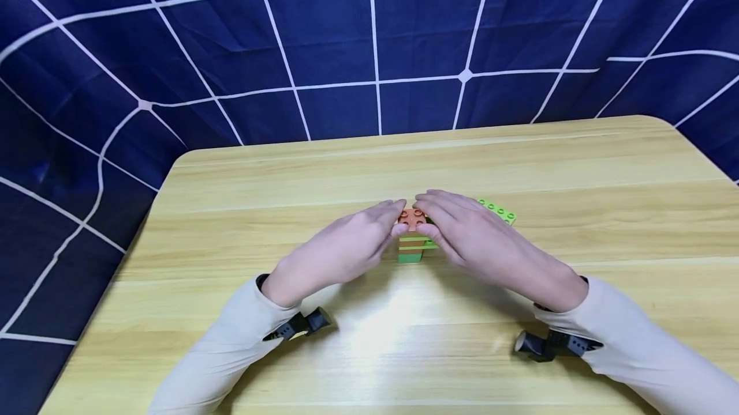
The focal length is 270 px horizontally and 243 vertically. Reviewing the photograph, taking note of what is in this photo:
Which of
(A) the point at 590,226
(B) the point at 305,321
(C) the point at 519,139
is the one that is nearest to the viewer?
(B) the point at 305,321

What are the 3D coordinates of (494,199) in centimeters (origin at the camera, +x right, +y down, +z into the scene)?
(21.8, -1.3, 43.8)

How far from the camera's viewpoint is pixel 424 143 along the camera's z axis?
53.5 cm

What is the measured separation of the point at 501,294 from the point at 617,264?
0.162 meters

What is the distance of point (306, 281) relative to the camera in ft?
0.842

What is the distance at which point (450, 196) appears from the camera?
1.033 feet

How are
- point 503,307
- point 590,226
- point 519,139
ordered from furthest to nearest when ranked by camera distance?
1. point 519,139
2. point 590,226
3. point 503,307

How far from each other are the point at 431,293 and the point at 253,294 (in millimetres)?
239

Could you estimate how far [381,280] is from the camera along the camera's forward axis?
0.390 meters

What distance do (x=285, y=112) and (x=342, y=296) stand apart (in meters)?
0.410

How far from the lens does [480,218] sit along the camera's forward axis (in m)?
0.271

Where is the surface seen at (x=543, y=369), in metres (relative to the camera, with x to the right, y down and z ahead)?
(0.212, 0.209, 0.312)

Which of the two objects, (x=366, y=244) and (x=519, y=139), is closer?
(x=366, y=244)

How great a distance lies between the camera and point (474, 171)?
461 millimetres

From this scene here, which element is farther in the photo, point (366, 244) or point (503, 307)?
point (503, 307)

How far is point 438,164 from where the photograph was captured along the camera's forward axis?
1.566 ft

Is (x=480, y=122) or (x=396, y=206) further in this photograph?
(x=480, y=122)

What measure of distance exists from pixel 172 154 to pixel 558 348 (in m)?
0.747

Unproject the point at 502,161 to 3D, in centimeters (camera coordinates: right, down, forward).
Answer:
(24.9, -8.8, 47.1)

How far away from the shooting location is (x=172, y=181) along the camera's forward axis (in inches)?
21.42

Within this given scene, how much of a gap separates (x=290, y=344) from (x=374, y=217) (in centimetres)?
22.8

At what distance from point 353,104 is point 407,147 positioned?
0.466 feet

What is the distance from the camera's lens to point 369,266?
0.268 m
